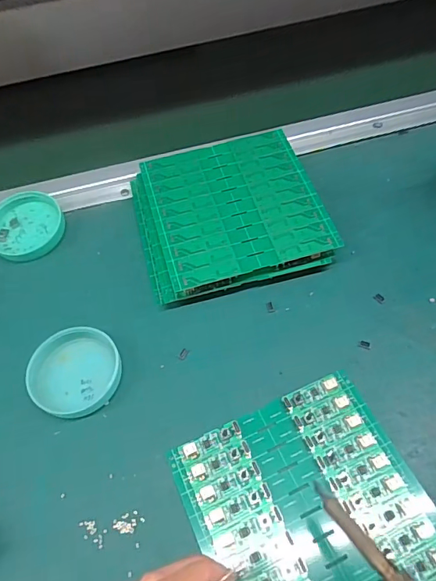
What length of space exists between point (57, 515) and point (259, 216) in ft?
0.840

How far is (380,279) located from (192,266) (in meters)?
0.148

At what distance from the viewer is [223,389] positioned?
31.8 centimetres

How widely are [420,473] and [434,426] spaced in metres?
0.033

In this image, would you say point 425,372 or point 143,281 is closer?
point 425,372

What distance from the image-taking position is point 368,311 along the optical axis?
34.0cm

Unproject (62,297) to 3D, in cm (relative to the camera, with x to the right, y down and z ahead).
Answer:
(-12.7, 0.5, 36.3)

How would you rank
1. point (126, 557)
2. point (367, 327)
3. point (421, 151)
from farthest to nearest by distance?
point (421, 151) > point (367, 327) > point (126, 557)

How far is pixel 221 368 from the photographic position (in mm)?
326

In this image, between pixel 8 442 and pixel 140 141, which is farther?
pixel 140 141

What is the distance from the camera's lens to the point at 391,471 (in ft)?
0.905

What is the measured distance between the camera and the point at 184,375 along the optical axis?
32.3 cm

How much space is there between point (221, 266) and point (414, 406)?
167 mm

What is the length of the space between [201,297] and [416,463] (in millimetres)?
186

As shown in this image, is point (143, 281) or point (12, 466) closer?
point (12, 466)

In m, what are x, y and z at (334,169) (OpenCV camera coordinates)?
(0.110, -0.115, 0.421)

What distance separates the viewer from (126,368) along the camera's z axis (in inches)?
12.74

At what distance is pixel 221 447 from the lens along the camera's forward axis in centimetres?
29.2

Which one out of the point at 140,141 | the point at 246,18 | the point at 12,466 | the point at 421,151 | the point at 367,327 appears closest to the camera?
the point at 12,466

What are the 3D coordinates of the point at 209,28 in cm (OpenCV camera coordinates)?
(-1.1, -36.3, 61.8)

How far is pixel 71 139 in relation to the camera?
563 mm

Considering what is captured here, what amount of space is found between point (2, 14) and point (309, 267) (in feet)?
1.416

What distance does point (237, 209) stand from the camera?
36.9cm
